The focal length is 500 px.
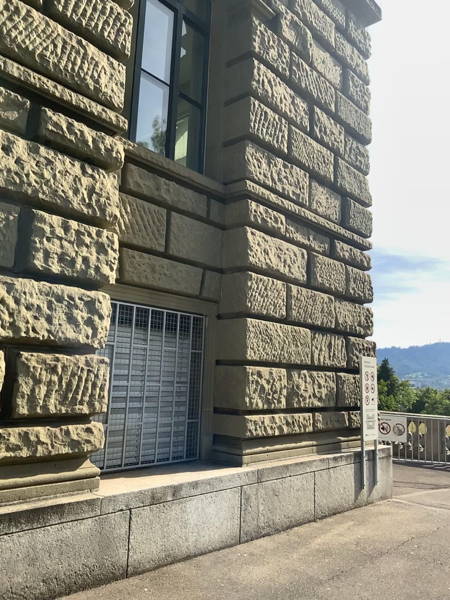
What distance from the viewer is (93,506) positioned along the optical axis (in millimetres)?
3566

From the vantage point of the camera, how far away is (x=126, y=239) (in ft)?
14.9

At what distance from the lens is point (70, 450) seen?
361cm

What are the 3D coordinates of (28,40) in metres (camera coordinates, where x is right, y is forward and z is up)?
(-1.43, 3.65, 1.84)

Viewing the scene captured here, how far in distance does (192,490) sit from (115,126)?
318cm

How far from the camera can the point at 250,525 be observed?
15.6 ft

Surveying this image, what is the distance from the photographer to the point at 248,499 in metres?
4.76

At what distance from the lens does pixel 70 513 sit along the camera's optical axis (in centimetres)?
344

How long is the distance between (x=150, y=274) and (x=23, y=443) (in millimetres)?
2014

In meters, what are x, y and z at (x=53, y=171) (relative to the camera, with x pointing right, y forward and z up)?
(-1.27, 3.74, 0.91)

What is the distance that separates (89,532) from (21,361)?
1291 millimetres

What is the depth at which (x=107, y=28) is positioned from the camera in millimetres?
4266

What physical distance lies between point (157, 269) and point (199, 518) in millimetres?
2311

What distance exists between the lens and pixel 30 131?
3646mm

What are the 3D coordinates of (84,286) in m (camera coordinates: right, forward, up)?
(-1.07, 3.83, 0.06)

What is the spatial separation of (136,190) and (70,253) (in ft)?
3.95

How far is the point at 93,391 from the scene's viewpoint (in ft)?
12.5
